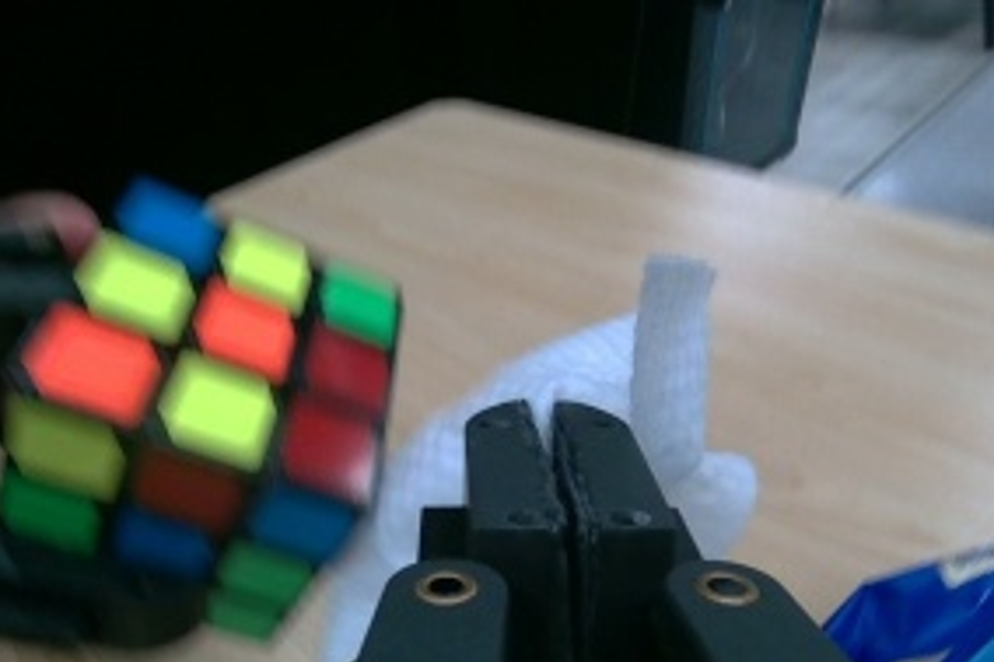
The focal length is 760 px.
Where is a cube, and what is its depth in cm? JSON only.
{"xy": [197, 397], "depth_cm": 12.2}
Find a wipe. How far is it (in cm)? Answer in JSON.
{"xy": [663, 348], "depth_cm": 12.7}
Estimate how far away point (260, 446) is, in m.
0.122
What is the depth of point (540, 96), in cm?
136.5
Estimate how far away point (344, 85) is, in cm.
126.3
